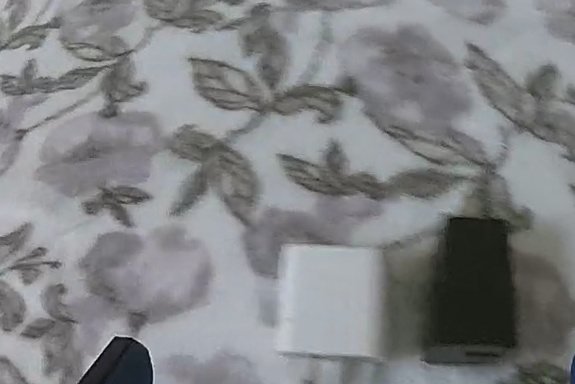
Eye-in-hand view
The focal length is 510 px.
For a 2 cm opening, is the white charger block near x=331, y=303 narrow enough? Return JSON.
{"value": false}
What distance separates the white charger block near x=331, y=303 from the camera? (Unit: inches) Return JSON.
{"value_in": 7}
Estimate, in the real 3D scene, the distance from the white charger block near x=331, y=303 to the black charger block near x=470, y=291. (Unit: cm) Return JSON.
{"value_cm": 5}
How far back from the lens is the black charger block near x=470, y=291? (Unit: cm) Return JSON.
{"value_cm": 17}
